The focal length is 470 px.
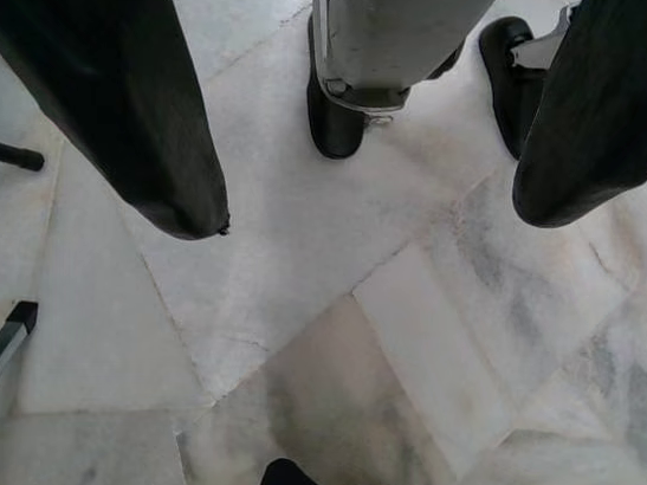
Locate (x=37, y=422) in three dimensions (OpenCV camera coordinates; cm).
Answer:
(-35.0, 22.1, 57.7)

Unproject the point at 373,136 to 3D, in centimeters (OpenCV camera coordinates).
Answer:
(6.5, -13.7, 61.8)

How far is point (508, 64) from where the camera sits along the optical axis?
60.7 centimetres

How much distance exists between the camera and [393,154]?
24.44 inches

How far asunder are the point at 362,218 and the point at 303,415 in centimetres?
27.0

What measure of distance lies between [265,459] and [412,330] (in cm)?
25.6

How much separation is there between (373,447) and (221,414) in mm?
205

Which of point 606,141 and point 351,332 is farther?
point 351,332

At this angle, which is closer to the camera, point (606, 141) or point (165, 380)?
point (606, 141)

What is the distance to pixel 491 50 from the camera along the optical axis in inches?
24.25

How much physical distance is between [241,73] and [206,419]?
17.25 inches

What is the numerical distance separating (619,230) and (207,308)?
1.904 feet

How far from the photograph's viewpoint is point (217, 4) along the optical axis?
0.595 meters

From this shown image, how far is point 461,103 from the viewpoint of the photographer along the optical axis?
0.629 m

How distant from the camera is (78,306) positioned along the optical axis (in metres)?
0.584

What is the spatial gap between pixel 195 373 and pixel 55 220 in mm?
251

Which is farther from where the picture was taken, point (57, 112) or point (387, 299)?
point (387, 299)

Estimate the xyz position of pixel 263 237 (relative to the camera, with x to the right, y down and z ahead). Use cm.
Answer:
(-7.6, -0.6, 60.5)

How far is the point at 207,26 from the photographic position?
594mm

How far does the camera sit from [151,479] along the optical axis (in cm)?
59.1

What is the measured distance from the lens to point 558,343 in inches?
25.33
